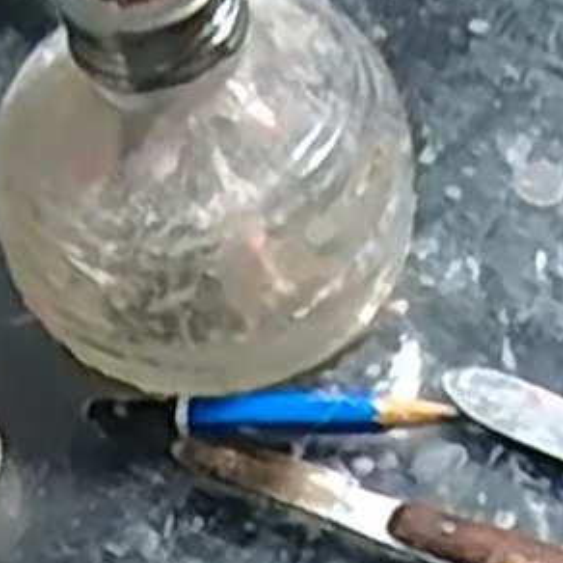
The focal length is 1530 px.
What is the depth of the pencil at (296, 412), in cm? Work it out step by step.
Edges: (91, 417), (455, 410)
Physical size across the view ≈ 6.6 cm
Apparent size = √((455 - 91)² + (417 - 410)²) = 364 px
Distance from the camera = focal length · physical size / apparent size = 1530 · 6.6 / 364 = 27.7 cm
